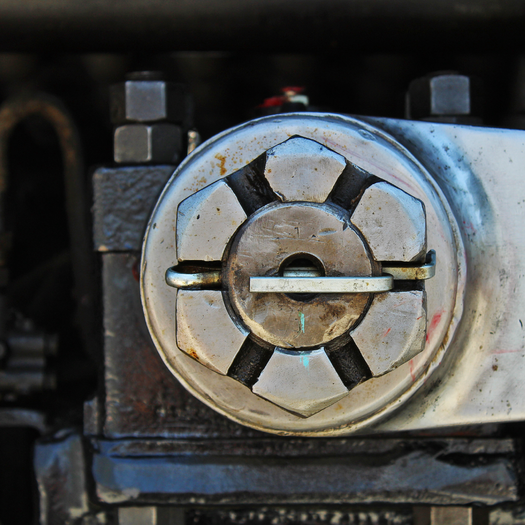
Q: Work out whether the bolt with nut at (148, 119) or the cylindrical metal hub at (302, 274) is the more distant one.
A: the bolt with nut
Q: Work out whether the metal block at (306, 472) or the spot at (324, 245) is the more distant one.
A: the metal block at (306, 472)
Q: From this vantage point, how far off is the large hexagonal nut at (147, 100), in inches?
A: 13.9 inches
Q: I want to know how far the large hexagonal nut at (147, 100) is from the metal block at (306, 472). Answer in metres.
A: 0.202 metres
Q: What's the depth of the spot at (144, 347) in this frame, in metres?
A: 0.350 metres
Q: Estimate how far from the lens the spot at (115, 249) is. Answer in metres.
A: 0.348 metres
